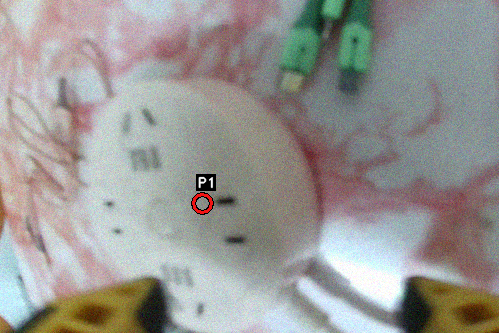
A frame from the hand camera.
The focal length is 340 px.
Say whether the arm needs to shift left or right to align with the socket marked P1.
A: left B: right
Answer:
A
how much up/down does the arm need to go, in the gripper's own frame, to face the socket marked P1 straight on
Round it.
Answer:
0.02 meters up
